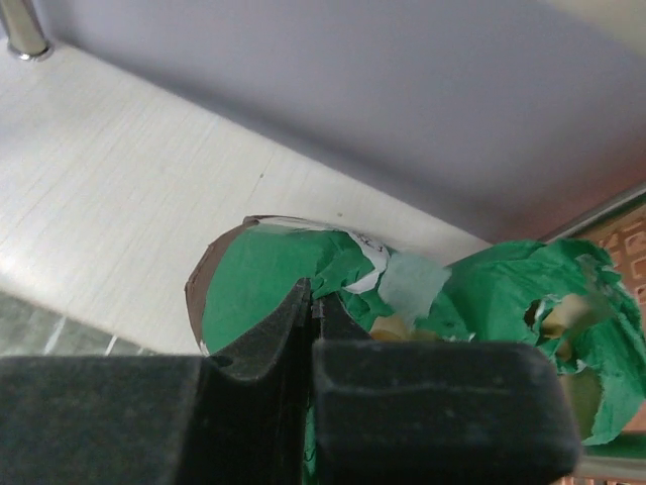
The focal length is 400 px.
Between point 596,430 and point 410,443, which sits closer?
point 410,443

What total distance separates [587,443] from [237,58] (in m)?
0.339

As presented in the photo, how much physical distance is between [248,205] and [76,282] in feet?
0.430

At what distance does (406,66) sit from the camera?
293 millimetres

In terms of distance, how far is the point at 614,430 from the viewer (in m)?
0.188

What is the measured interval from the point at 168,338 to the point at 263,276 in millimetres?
127

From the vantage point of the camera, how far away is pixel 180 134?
1.079 feet

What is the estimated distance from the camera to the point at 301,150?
1.257ft

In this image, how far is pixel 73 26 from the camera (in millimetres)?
325

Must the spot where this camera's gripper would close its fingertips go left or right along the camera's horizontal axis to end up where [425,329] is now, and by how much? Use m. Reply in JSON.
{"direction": "right", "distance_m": 0.047}

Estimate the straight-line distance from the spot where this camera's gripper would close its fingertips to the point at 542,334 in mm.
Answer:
120

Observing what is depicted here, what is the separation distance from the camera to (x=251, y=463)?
5.6cm

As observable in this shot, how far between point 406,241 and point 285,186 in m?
0.117

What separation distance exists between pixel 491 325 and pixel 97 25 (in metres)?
0.368

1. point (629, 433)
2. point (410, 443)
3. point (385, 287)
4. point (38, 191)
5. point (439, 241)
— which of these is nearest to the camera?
point (410, 443)

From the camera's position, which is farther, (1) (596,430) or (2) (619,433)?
(2) (619,433)

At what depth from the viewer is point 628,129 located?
29.5 centimetres

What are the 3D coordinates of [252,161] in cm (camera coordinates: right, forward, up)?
(-6.7, 34.0, 6.7)

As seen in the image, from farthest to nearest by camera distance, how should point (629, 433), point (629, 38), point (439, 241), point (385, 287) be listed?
1. point (439, 241)
2. point (629, 38)
3. point (629, 433)
4. point (385, 287)

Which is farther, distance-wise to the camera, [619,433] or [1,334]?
[1,334]

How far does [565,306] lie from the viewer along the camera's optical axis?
0.656ft

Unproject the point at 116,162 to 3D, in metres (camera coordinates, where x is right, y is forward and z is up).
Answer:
(-0.164, 0.301, 0.059)

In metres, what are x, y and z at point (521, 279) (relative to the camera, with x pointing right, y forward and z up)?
(0.092, 0.191, -0.019)

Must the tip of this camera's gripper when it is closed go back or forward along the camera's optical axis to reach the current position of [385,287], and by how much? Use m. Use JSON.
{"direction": "forward", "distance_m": 0.031}

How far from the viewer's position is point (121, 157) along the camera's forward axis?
0.304 m

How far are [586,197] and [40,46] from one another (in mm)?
486

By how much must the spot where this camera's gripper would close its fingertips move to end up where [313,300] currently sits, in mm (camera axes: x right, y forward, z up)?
(-2, -27, -2)
